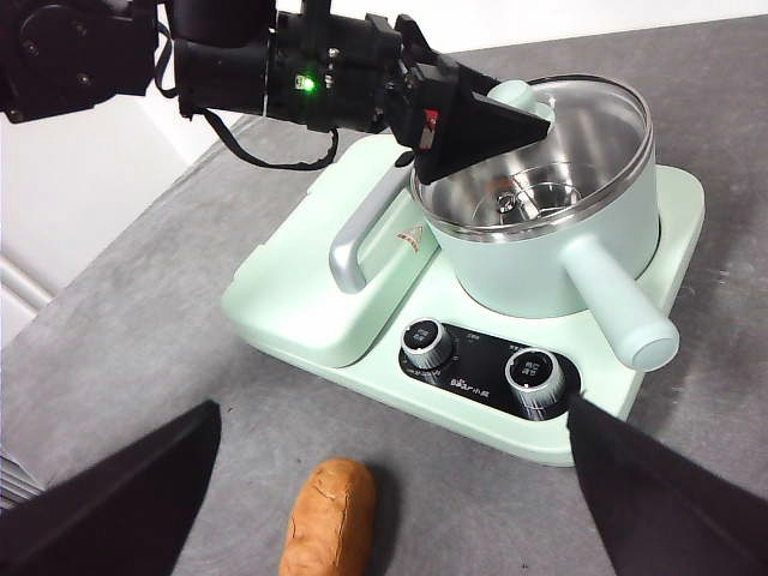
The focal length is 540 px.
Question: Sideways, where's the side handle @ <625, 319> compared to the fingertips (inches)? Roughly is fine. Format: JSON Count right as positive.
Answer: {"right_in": 5}

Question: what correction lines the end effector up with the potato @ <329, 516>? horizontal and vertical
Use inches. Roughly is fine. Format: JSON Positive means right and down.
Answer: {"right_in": -2, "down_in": 8}

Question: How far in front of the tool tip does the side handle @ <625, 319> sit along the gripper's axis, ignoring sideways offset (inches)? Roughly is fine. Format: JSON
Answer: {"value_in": 6}

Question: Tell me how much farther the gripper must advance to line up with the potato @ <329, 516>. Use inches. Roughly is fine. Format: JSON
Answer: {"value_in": 7}

